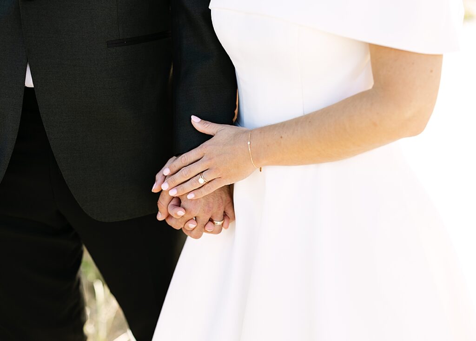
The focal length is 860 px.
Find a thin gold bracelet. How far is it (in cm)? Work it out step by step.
Position in the image: (250, 151)
Edge pixels: (249, 130), (259, 171)
Size in the image = √((259 - 249)² + (171 - 130)²) = 42 px
True size ≈ 6.0 cm
Depth = focal length × true size / size in the image = 860 × 6.0 / 42 = 122.9 cm
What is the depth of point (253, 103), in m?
1.270
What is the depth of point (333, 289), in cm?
120.6
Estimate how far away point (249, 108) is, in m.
1.283
